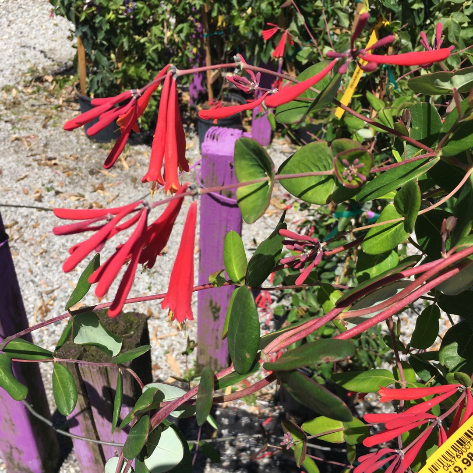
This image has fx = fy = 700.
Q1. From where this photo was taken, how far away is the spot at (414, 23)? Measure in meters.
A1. Approximately 1.49 m.

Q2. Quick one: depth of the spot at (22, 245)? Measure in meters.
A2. That's 2.34 m.

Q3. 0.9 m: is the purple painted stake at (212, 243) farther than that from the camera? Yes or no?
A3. Yes.

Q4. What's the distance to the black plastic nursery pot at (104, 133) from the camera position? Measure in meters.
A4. I'd estimate 2.84 m.

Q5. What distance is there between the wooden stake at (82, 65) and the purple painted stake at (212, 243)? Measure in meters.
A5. ~1.64 m

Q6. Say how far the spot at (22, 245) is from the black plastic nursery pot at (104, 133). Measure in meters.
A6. That's roughly 0.69 m.

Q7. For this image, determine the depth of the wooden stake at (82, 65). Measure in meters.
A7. The wooden stake at (82, 65) sits about 2.81 m away.

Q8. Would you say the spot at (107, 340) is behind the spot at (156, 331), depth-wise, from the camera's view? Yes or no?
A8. No.

